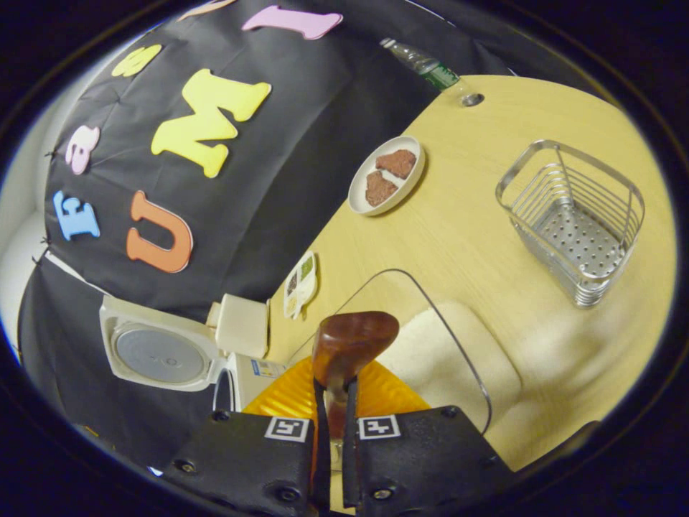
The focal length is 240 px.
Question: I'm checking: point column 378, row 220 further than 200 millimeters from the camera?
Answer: Yes.

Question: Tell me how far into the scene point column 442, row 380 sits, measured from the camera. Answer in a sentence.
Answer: Point column 442, row 380 sits 179 millimeters from the camera.

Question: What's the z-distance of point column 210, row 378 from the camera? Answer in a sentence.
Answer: From the viewpoint of this photo, point column 210, row 378 is 347 millimeters away.

